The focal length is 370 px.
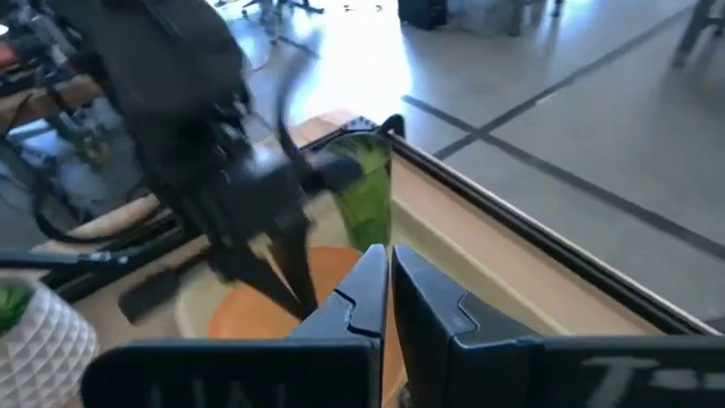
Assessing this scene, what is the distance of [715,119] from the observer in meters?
2.19

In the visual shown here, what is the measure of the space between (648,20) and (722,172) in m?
2.10

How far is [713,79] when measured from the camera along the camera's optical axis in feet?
8.12

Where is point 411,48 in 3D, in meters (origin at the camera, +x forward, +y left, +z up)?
(3.463, -0.478, 1.449)

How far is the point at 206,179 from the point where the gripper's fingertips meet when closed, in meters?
0.15

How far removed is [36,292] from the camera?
0.42 metres

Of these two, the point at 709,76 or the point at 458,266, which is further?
the point at 709,76

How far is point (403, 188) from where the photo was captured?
0.65 metres

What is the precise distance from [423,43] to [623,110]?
1.86 m

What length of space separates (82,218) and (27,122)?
37.9cm

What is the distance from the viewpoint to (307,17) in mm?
4583

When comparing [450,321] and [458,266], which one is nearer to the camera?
[450,321]

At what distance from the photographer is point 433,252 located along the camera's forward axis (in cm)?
53.0

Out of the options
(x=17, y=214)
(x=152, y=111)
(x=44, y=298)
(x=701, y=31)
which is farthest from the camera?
(x=701, y=31)

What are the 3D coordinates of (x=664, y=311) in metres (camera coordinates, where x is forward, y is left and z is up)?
(0.421, -0.351, -0.127)

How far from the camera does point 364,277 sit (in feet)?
0.27

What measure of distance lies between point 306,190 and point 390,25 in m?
4.25

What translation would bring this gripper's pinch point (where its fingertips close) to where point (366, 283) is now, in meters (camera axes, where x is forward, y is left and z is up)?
(-0.032, 0.009, 0.001)

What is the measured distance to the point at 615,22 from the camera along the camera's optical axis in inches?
129.95

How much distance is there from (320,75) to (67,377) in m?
3.14

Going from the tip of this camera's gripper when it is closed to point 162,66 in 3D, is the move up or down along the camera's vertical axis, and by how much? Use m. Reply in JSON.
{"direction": "up", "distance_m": 0.085}

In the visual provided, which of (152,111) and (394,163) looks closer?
(152,111)

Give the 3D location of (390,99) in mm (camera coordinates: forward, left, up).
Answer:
(2803, -221, 780)

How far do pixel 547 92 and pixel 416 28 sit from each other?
1.76m

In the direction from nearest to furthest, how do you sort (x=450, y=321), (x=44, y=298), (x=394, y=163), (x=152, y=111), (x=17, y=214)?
(x=450, y=321) < (x=152, y=111) < (x=44, y=298) < (x=394, y=163) < (x=17, y=214)

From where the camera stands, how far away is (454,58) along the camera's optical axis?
318.0cm

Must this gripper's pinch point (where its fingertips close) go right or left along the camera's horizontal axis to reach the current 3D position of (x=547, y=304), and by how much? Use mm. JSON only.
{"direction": "right", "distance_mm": 223}
